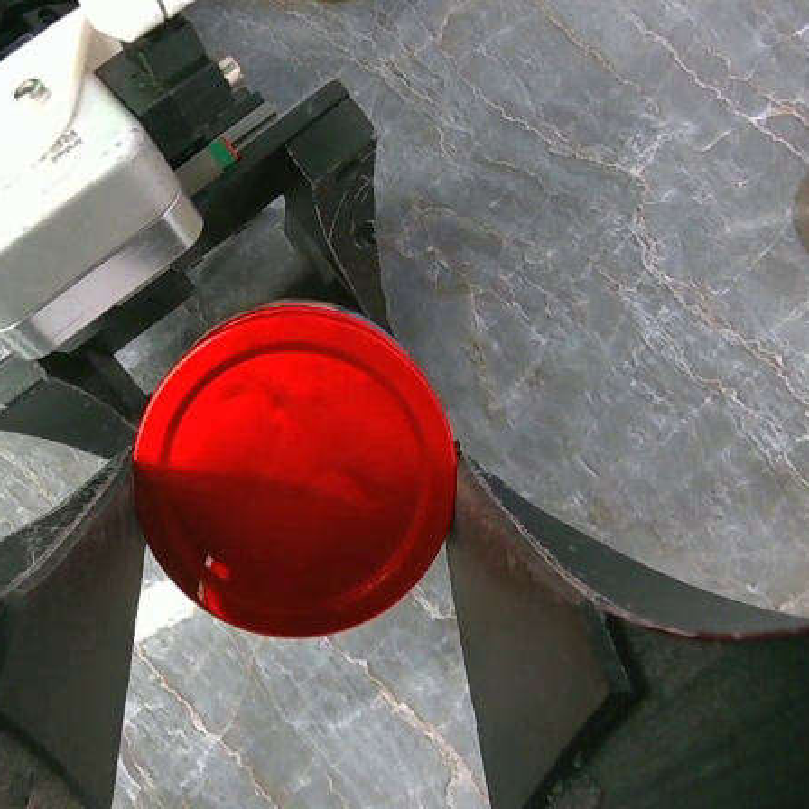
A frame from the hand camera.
<question>Determine the physical width of the red lid located at 298,455. Reply in plain English.</question>
<answer>Somewhere near 2.5 in.</answer>
